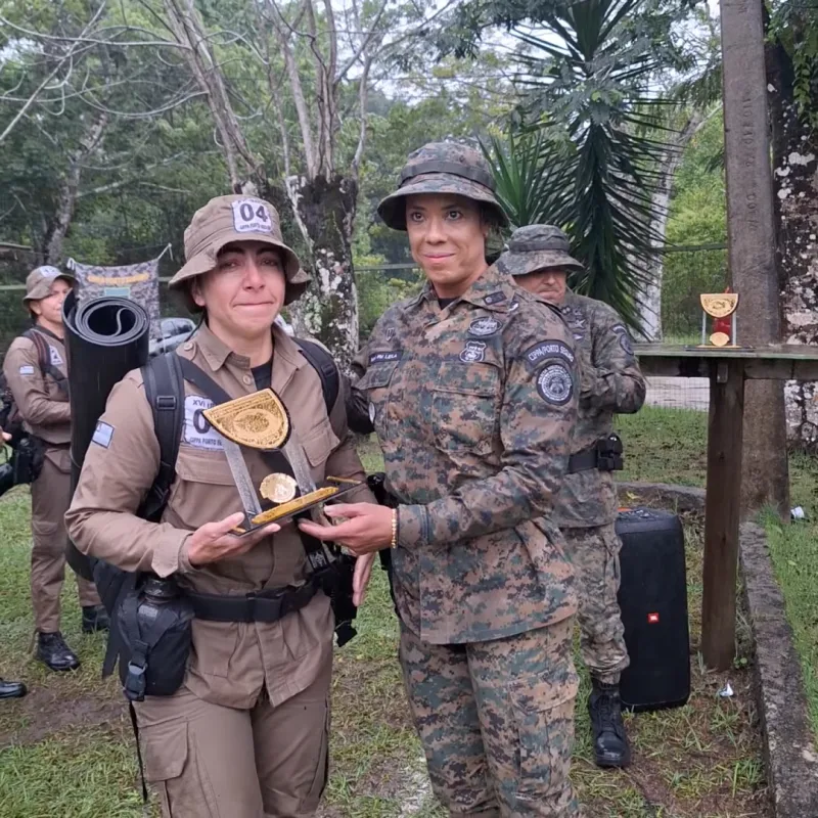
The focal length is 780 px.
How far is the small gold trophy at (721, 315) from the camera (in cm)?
320.7
